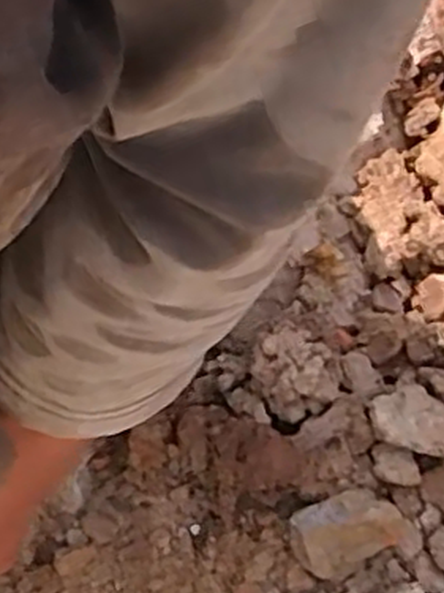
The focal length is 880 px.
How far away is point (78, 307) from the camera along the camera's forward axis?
0.28 metres

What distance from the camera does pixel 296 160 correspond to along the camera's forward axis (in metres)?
0.22

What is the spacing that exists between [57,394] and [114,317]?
50 millimetres

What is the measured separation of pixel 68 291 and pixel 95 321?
0.043ft

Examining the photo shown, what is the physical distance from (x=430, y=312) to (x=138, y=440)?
187 millimetres

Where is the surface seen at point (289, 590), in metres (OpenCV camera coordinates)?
(0.040, 0.175, 0.518)

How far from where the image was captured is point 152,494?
524mm

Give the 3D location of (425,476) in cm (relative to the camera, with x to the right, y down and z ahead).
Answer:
(11.5, 10.2, 50.1)

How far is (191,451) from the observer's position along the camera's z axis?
0.51 meters

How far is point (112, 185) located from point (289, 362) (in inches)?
10.52

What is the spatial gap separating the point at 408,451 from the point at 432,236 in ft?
0.40

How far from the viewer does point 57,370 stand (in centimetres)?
29.7

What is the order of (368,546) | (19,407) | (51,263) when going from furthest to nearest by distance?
(368,546)
(19,407)
(51,263)

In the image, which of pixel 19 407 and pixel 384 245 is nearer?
pixel 19 407

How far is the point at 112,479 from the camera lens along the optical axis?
53.0 cm

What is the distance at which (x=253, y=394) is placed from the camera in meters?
0.52

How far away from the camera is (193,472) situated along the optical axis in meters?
0.51

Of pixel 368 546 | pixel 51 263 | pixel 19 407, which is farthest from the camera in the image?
pixel 368 546

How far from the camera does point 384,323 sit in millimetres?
513

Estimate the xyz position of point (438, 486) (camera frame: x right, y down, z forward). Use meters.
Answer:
(0.121, 0.106, 0.494)

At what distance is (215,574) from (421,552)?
0.12 meters
